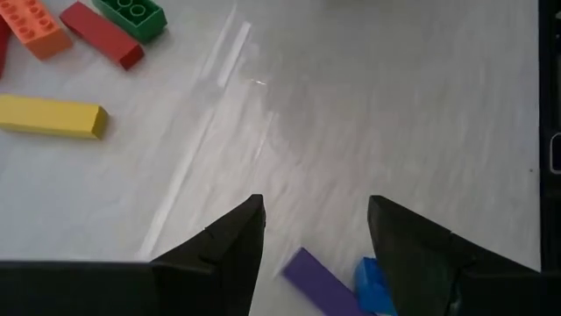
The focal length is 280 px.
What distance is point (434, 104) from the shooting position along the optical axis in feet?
0.967

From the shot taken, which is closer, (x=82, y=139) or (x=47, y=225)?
(x=47, y=225)

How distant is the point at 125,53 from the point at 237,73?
0.100 metres

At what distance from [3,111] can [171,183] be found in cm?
13.9

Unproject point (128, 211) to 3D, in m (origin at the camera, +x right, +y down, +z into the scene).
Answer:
(-0.121, 0.040, 0.222)

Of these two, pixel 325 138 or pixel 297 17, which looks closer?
pixel 325 138

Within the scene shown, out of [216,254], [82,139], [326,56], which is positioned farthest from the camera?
[326,56]

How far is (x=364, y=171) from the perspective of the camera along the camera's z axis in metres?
0.259

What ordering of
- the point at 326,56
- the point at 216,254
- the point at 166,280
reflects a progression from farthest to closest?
1. the point at 326,56
2. the point at 216,254
3. the point at 166,280

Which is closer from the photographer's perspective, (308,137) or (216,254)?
(216,254)

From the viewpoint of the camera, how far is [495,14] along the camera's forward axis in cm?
35.6

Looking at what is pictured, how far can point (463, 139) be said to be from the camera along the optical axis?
285 millimetres

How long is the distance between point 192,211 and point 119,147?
83mm

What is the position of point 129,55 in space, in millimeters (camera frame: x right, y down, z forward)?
(-138, -94, 252)

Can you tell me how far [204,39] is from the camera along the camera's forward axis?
0.285 m

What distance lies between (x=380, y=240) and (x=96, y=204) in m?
0.220

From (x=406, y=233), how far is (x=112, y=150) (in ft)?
0.786

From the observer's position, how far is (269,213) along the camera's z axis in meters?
0.235

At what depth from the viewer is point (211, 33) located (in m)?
0.289

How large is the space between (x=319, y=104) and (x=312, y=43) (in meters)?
0.074

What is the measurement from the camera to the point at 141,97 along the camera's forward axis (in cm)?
25.5

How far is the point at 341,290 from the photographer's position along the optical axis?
207 millimetres

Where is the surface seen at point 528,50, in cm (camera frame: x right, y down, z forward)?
(29.8, -13.4, 34.1)
